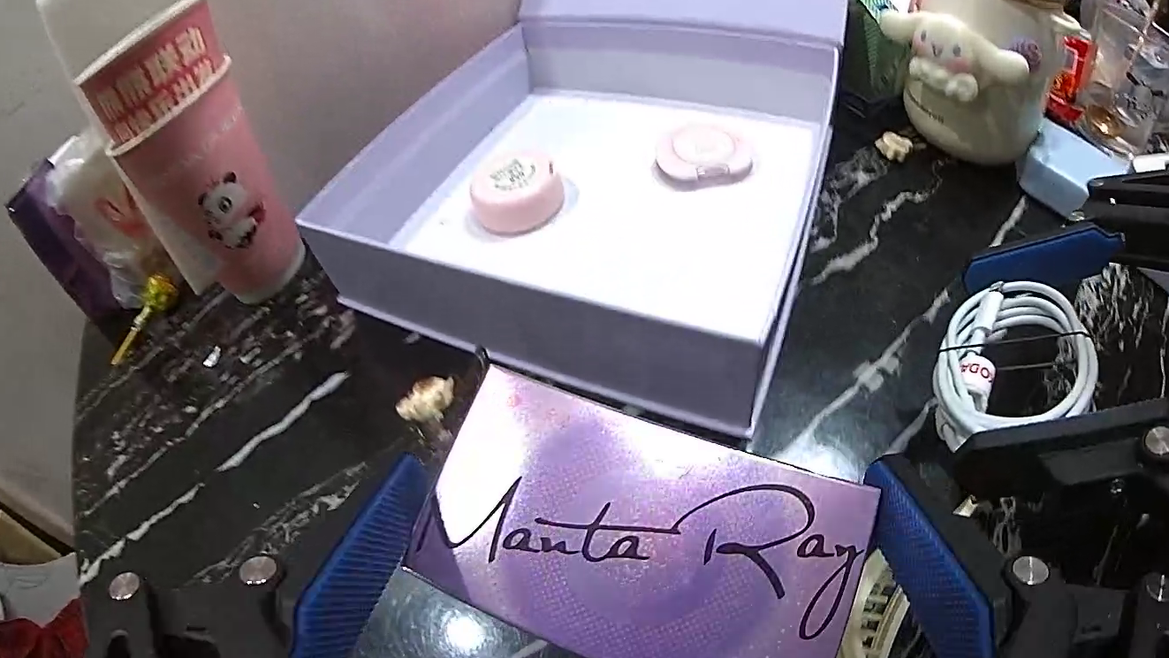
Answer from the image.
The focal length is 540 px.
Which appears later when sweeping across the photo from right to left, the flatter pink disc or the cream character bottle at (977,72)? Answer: the flatter pink disc
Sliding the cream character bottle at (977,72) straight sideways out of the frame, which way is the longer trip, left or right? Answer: left
